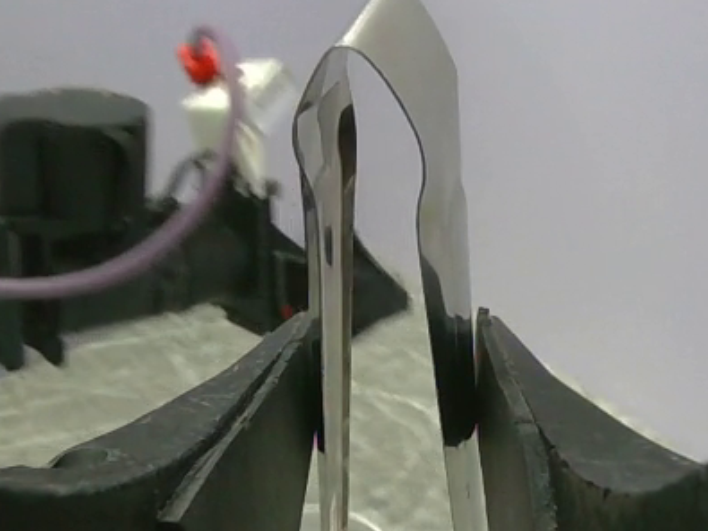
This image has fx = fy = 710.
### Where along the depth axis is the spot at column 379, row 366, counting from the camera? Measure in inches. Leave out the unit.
29.7

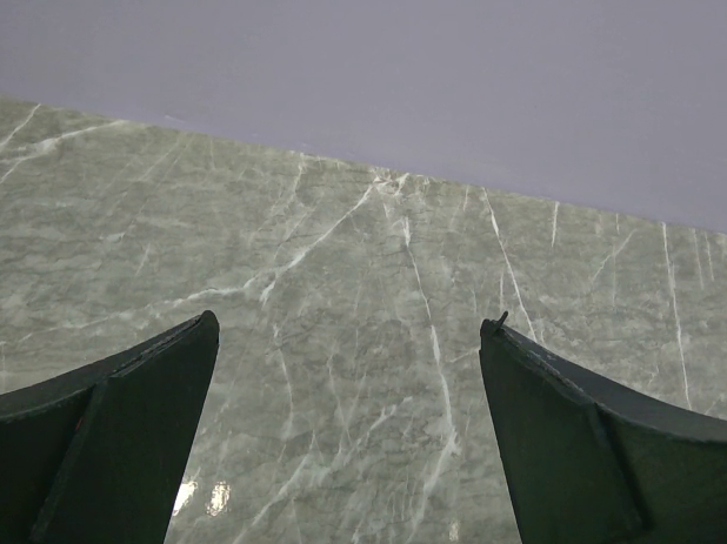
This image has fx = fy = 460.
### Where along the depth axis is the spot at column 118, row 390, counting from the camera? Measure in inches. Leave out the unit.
3.6

